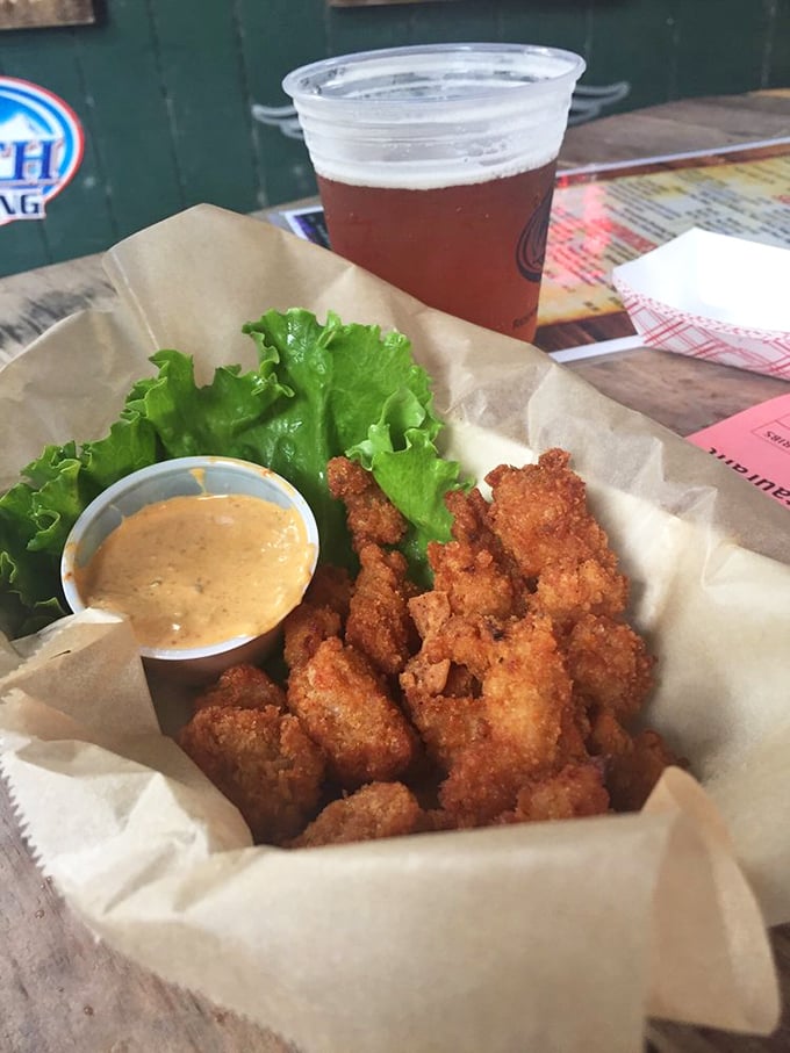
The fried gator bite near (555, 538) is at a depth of 34.9 cm.
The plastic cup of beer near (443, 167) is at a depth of 40.5 cm.
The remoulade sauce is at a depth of 36.8 cm.
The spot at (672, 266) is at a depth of 48.9 cm.
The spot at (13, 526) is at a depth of 36.9 cm.
